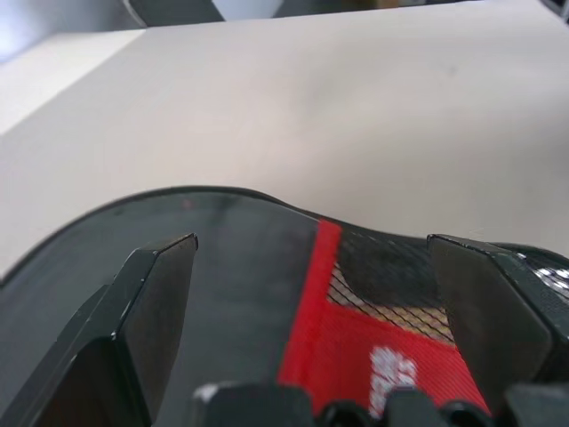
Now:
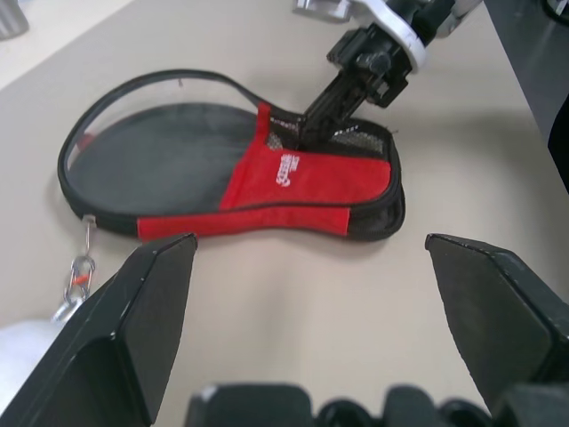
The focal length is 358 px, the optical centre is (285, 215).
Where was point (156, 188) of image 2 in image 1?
hidden
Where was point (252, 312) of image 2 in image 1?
out of view
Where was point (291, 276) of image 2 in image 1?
out of view
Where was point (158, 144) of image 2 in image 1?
hidden
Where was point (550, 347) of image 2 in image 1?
on the gripper
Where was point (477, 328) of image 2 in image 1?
on the gripper
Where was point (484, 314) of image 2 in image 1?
on the gripper
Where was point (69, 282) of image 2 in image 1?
out of view
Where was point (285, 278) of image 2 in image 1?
out of view
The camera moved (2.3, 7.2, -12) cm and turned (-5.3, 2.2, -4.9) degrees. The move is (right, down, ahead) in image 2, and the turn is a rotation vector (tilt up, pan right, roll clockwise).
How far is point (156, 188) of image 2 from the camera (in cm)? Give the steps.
Same point in image 1: hidden, so can't triangulate
Estimated depth ≈ 27.1 cm
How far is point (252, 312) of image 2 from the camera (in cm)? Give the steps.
Same point in image 1: out of view, so can't triangulate
Estimated depth ≈ 20.5 cm
